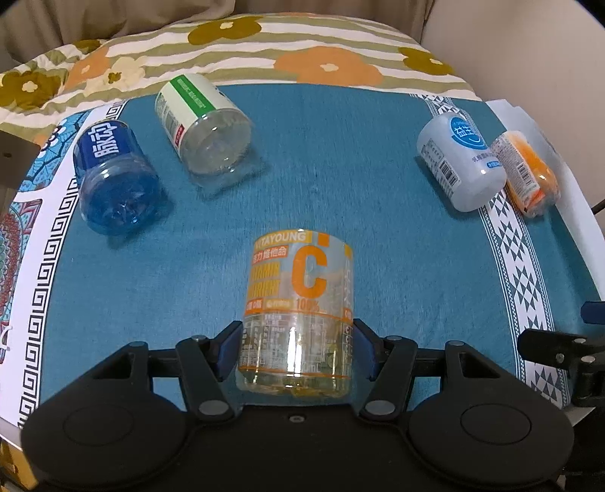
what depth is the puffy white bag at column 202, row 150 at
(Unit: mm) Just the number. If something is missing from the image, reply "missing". missing
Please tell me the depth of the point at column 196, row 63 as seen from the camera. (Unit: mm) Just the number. 637
